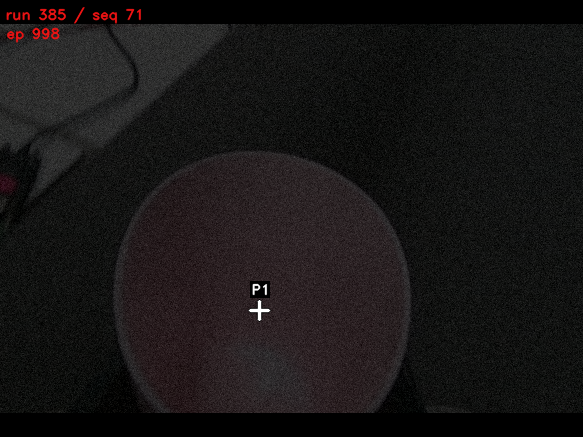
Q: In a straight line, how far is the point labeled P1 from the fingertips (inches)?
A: 1.1 in
